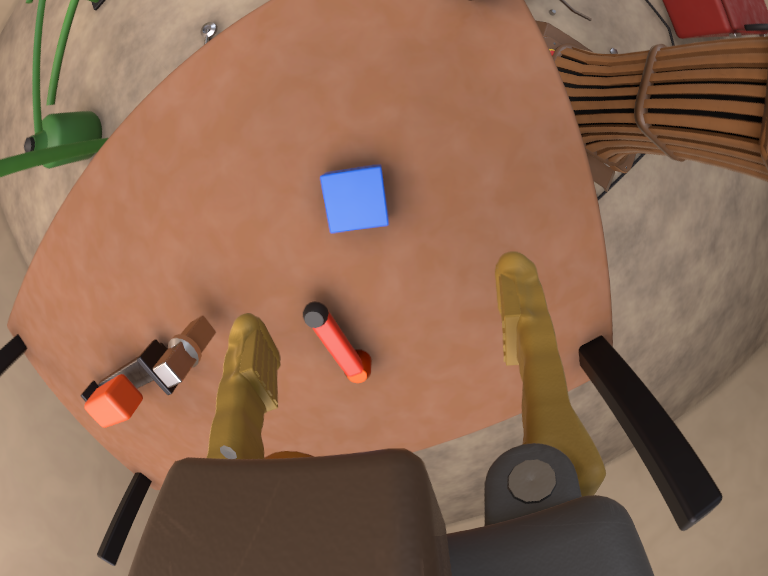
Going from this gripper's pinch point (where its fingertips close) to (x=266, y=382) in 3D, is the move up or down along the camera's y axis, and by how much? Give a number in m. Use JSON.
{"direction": "down", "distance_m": 0.026}

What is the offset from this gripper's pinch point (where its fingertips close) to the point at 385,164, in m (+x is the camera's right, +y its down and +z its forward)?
(0.004, -0.139, 0.180)

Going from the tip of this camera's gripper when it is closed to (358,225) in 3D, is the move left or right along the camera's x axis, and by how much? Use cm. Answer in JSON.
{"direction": "left", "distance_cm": 2.3}

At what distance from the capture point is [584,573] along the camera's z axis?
0.072 ft

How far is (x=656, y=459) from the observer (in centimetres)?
22.8

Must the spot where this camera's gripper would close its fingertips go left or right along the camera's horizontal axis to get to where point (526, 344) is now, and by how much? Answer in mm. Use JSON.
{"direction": "right", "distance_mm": 43}

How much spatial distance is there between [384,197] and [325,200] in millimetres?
58

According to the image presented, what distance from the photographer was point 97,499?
109.5 cm

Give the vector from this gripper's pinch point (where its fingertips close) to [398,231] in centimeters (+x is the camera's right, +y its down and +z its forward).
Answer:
(1.8, -7.2, 21.2)

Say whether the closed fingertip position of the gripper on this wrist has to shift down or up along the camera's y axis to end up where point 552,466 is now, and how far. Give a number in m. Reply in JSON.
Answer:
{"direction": "down", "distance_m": 0.023}

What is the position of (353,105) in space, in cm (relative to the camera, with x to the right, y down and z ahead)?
(-3.1, -18.6, 28.7)

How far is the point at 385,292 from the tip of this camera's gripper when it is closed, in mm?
246

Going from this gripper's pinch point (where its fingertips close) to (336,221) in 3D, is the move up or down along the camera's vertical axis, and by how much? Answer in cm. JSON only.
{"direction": "up", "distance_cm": 7.6}

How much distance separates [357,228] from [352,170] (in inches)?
2.29

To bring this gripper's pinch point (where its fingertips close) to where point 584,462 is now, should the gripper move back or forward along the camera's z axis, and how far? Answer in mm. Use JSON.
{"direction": "back", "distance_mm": 88}

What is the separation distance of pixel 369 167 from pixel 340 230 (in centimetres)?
6.9

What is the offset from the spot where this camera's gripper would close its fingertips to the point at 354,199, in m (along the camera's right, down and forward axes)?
(-0.026, -0.096, 0.164)

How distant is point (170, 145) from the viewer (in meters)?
0.292

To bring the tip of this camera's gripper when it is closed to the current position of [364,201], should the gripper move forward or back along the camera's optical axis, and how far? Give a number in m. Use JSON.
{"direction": "forward", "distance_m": 0.165}

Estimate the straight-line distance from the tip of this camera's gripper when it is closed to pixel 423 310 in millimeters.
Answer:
263
